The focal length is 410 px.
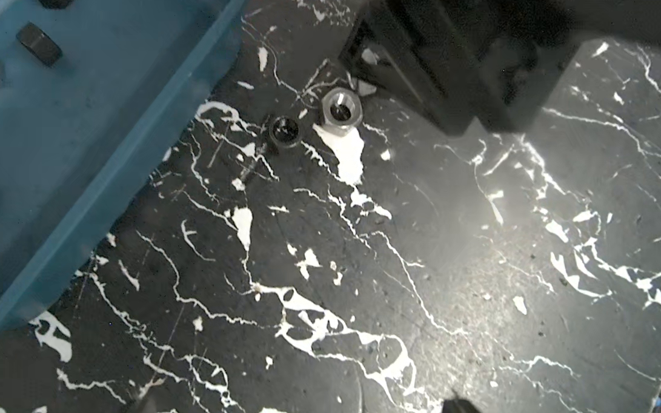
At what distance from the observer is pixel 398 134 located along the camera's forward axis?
0.832ft

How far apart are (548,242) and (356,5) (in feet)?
0.602

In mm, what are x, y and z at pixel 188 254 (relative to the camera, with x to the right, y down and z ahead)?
(-80, 24, 223)

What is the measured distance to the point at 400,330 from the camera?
232mm

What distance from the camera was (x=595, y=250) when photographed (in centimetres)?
25.7

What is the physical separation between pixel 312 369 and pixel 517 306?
0.122 meters

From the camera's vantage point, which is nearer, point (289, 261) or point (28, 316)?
point (28, 316)

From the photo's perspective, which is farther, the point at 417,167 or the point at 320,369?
the point at 417,167

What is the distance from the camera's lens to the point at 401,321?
9.17 inches

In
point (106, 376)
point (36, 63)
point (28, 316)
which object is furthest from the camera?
point (36, 63)

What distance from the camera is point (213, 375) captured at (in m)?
0.213

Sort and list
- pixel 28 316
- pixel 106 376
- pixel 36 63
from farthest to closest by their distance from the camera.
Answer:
pixel 36 63, pixel 106 376, pixel 28 316

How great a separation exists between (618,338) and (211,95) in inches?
10.72

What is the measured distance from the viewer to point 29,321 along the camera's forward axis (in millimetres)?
193

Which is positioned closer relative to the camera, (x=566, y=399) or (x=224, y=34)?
(x=224, y=34)

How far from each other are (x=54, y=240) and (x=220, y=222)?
0.088m

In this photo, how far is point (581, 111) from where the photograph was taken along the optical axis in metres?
0.274

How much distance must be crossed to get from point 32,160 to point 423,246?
22.7cm

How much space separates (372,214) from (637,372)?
0.170 m

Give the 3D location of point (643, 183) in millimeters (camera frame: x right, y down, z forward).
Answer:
(194, -14, 270)

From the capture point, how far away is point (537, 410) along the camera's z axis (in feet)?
0.771

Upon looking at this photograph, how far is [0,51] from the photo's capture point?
22.6cm

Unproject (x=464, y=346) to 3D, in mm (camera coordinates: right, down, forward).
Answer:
(73, 72, 236)
